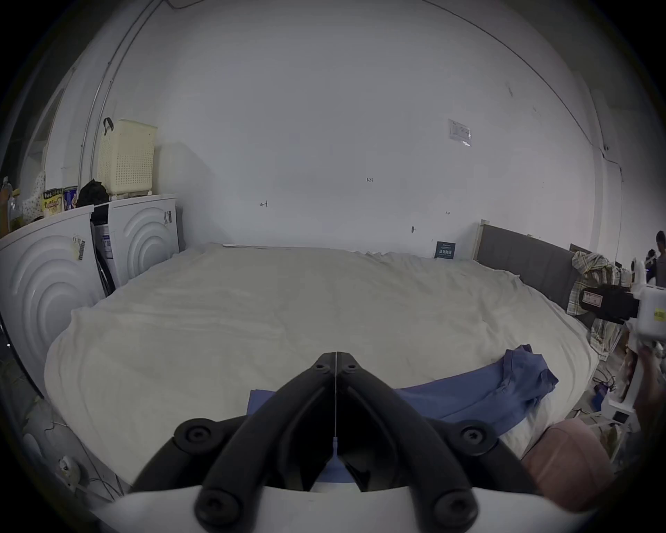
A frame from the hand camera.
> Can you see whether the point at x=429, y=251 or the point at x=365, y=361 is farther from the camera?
The point at x=429, y=251.
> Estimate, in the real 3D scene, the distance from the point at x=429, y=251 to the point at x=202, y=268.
Approx. 138.4 cm.
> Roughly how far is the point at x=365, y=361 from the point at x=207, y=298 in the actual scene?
Approx. 47.2 cm.
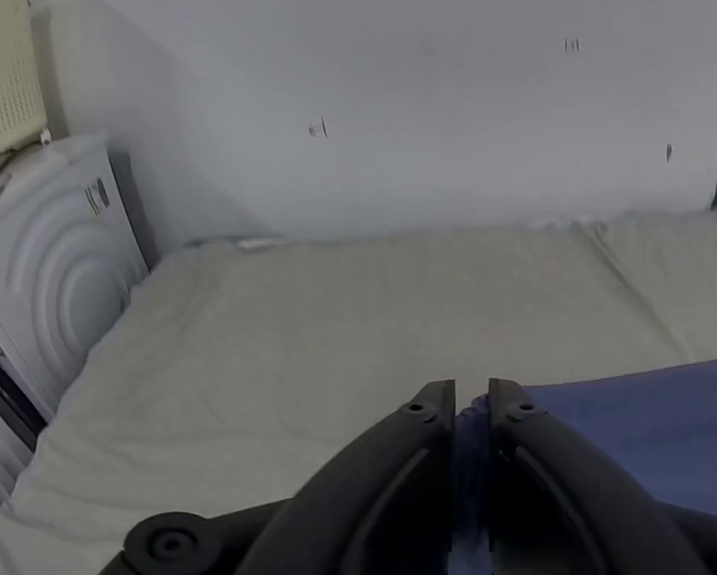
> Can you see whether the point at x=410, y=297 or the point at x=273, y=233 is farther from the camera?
The point at x=273, y=233.
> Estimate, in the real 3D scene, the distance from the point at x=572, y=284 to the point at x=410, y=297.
Approx. 33.3 cm.
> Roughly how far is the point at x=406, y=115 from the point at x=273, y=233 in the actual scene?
Approx. 51.9 cm.
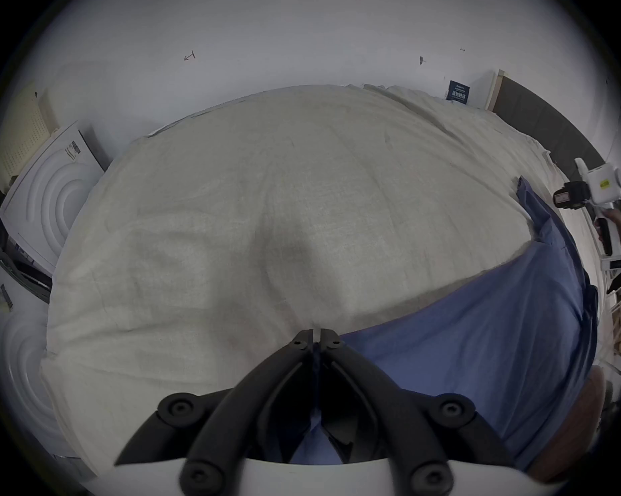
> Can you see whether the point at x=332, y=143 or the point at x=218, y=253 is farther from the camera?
The point at x=332, y=143.
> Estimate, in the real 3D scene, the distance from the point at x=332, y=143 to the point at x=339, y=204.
Approx. 14.2 cm.
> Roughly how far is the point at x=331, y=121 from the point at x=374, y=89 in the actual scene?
Approx. 40.2 cm.
